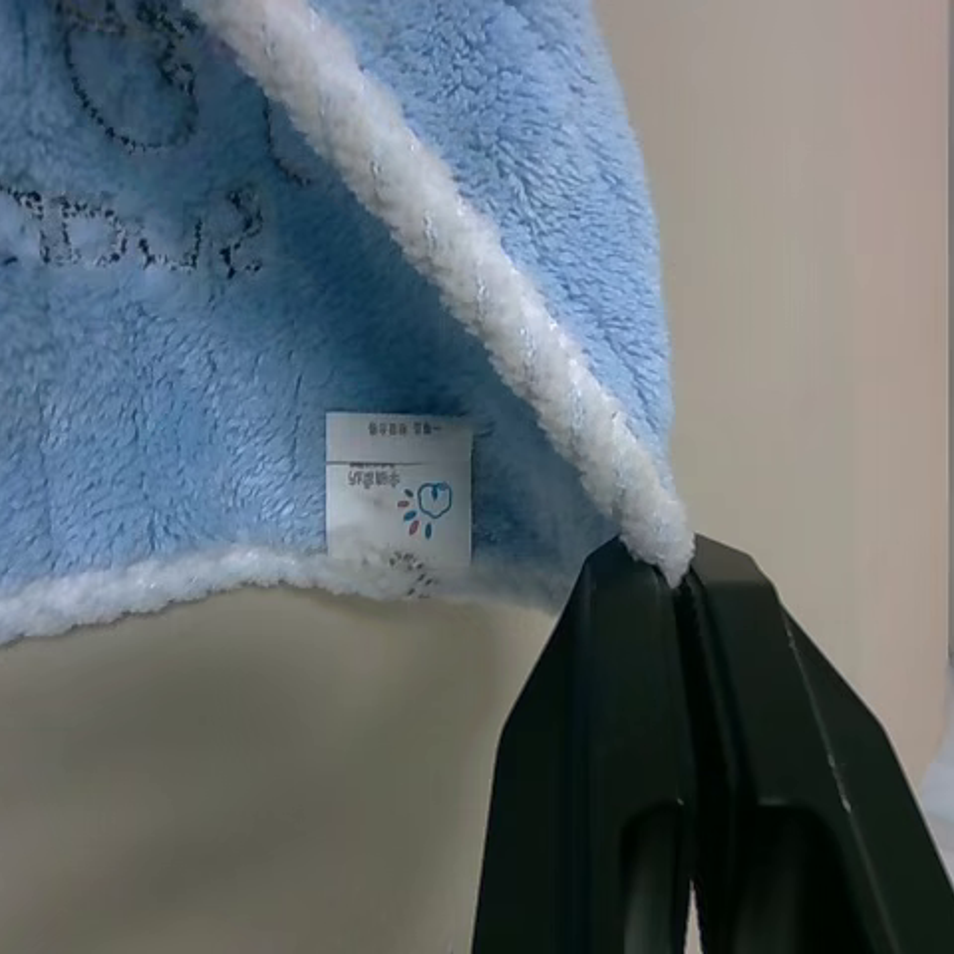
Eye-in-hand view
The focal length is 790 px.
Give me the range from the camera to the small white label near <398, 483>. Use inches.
4.5 in

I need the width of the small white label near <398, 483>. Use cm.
2.0 cm

